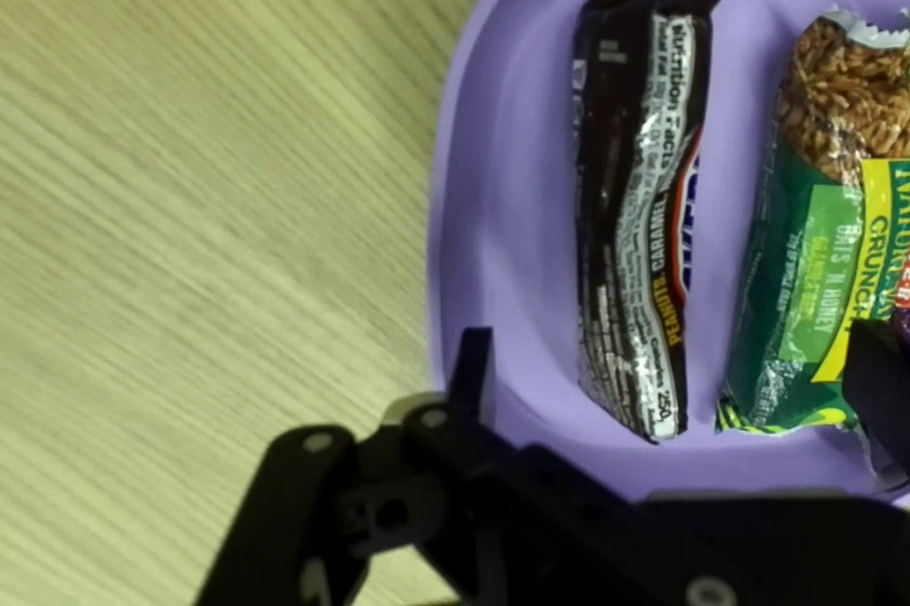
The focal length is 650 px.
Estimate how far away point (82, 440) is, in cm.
19.6
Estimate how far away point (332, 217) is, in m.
0.181
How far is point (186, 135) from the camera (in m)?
0.168
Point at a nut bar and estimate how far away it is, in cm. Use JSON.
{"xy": [643, 39], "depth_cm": 14.8}
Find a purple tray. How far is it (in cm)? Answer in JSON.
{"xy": [499, 259], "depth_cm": 19.3}
